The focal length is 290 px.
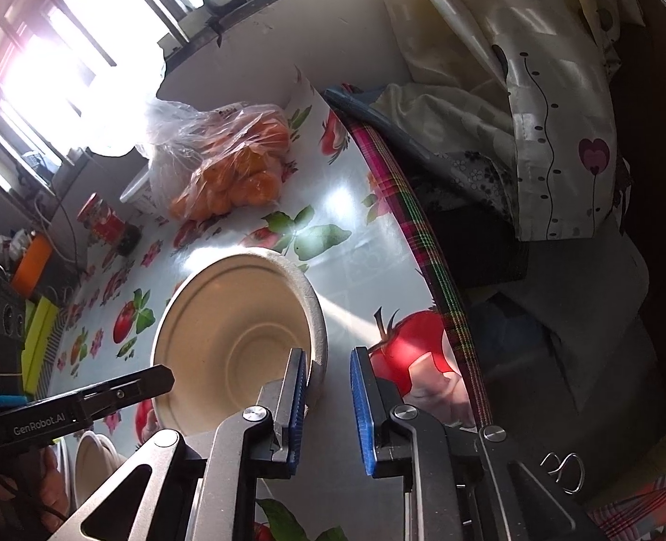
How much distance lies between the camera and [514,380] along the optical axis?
1.223ft

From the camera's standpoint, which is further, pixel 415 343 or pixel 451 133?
pixel 451 133

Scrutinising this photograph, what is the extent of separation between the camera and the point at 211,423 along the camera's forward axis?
0.512 ft

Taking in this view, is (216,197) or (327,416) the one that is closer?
(327,416)

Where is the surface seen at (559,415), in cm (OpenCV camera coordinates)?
(33.8, 20.8, 29.3)

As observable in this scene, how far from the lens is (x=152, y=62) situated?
0.686 feet

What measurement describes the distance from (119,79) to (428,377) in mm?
368

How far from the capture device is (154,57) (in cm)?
21.0

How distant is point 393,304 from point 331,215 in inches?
4.15

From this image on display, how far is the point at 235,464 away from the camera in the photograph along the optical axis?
0.183ft

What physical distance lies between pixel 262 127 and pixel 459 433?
1.059ft

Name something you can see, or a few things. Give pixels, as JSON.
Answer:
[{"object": "window", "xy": [64, 54]}]

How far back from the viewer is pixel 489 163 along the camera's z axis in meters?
0.338

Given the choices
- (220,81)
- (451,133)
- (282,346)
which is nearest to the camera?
(282,346)

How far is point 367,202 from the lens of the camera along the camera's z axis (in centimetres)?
22.4

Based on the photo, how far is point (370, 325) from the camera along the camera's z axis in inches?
6.85

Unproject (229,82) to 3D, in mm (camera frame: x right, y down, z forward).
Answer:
(-184, -345, 427)

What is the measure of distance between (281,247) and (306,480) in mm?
186
